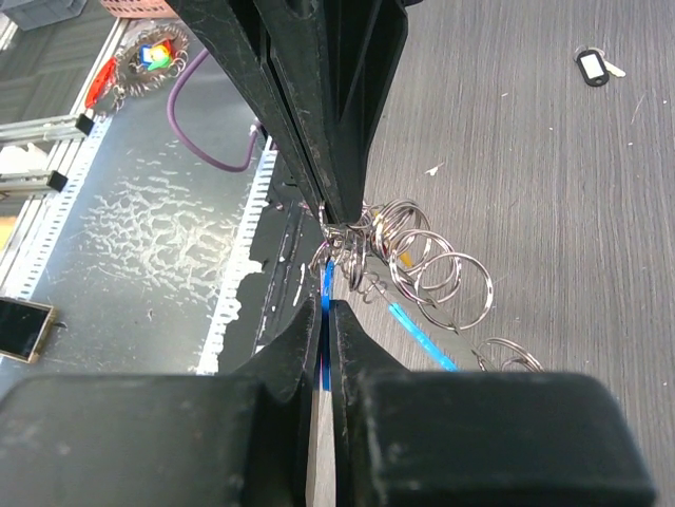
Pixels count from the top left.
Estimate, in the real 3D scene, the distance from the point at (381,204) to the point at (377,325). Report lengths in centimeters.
Estimated: 14cm.
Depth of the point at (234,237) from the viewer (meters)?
I'd estimate 0.52m.
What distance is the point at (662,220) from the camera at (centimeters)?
Roughly 36cm from the viewpoint.
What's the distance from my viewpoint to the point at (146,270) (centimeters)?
Its depth is about 55cm.
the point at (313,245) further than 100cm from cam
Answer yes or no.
No
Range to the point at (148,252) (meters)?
The depth is 0.56m.
